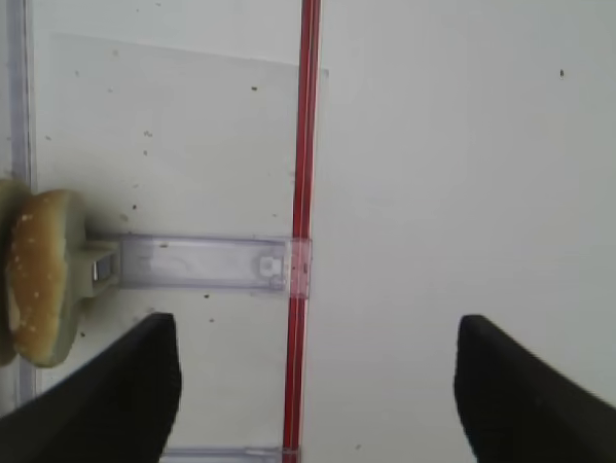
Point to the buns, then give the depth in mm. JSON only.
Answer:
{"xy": [44, 278], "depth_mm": 226}

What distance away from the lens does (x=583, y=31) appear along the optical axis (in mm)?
297

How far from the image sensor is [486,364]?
10.0cm

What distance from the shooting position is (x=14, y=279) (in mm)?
227

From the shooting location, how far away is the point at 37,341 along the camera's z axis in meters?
0.229

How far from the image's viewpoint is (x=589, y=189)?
1.034 ft

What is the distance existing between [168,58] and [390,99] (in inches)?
5.22

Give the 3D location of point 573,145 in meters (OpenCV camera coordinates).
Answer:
(0.165, -0.053, 0.310)

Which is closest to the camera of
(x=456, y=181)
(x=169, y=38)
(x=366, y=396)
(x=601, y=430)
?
(x=601, y=430)

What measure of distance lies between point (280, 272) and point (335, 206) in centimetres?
5.4

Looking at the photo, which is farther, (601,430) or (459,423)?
(459,423)

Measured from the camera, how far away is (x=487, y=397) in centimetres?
10.0

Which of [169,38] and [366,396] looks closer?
[169,38]

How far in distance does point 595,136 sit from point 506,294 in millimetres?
113

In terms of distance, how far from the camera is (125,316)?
0.317 meters

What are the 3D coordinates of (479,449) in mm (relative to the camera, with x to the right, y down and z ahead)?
(36, 45, 105)

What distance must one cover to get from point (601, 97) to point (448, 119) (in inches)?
3.74

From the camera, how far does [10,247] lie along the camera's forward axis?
0.755 ft
